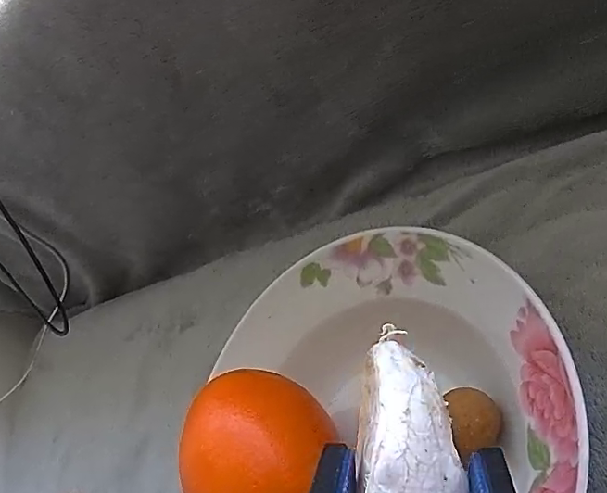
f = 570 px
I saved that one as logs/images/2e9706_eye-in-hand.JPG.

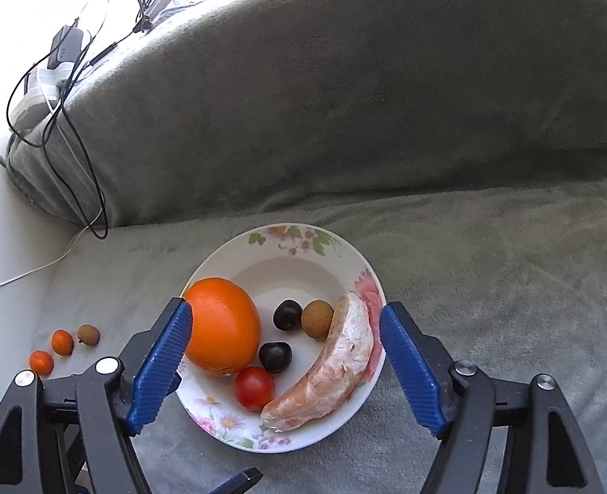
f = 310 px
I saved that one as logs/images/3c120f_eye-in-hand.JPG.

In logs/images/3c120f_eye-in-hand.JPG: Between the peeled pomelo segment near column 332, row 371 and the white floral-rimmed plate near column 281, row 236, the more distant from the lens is the white floral-rimmed plate.
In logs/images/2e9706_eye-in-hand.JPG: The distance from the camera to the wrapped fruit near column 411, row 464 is 104 mm.
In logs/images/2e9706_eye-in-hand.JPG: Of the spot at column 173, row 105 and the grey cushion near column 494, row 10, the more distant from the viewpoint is the spot at column 173, row 105.
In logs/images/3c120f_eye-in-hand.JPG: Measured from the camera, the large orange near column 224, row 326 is 198 mm away.
